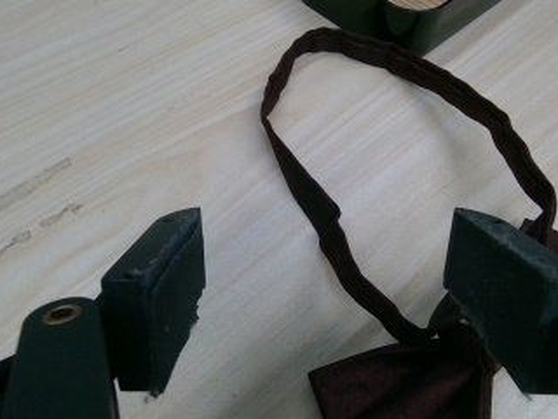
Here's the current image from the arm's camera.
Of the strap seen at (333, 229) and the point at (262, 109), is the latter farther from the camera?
yep
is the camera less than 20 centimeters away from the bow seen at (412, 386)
yep
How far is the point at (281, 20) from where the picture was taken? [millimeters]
226 millimeters
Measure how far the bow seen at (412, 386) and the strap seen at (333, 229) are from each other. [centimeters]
6.3 centimeters
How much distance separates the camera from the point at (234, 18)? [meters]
0.228 meters
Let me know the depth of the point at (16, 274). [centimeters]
15.5 centimeters
